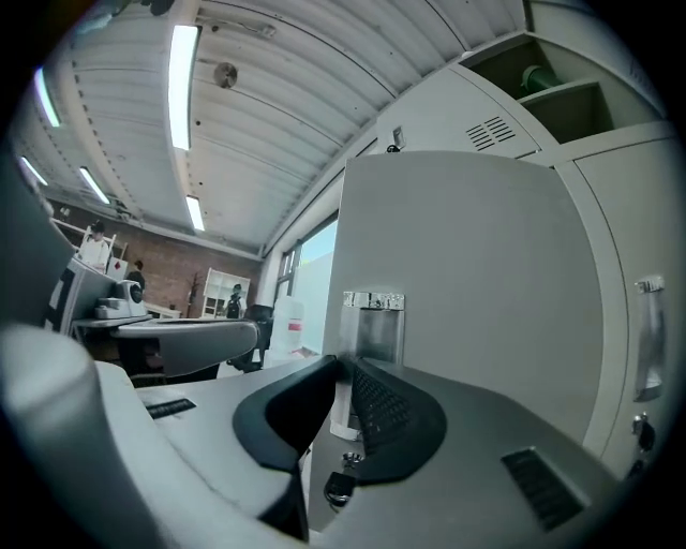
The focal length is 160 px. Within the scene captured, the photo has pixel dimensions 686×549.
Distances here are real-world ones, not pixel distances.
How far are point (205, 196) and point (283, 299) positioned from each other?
2641 millimetres

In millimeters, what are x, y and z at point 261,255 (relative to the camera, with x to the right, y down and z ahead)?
(-2255, -507, 4194)

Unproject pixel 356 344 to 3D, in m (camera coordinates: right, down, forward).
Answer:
(0.010, 0.050, 0.109)

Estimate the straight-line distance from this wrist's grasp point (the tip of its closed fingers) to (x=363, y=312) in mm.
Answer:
34

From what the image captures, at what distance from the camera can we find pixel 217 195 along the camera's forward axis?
2211mm

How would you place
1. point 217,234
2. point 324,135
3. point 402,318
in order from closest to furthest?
point 402,318
point 324,135
point 217,234

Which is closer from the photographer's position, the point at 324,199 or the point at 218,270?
the point at 324,199

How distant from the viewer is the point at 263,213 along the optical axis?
9.084 ft

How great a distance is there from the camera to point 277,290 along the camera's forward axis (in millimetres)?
3572

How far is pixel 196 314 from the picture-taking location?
10.088ft

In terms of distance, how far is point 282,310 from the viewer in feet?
4.197

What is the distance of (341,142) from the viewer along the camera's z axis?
1405 millimetres

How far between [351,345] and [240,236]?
4.538 metres

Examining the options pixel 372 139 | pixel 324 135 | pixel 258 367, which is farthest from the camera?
pixel 258 367

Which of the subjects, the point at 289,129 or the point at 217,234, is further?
the point at 217,234

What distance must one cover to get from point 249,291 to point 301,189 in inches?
122.93

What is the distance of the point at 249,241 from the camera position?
3985 mm

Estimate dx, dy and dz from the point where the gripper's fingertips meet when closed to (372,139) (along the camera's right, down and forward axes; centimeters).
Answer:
(27.4, -125.4, 109.0)

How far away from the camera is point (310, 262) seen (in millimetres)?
2498

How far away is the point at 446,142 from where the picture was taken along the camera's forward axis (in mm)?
208

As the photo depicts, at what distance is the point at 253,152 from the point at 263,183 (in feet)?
1.787

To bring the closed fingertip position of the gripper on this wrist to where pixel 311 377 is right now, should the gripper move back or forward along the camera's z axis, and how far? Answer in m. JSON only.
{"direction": "back", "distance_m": 0.023}

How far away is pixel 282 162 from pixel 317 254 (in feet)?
4.384

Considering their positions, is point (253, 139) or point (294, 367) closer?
point (294, 367)

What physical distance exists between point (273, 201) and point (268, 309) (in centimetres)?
172.9

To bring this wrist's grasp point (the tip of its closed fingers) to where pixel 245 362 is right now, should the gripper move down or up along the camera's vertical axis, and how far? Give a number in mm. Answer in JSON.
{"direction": "down", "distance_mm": 1019}

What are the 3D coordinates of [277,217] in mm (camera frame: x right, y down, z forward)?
(-1242, -1081, 2862)
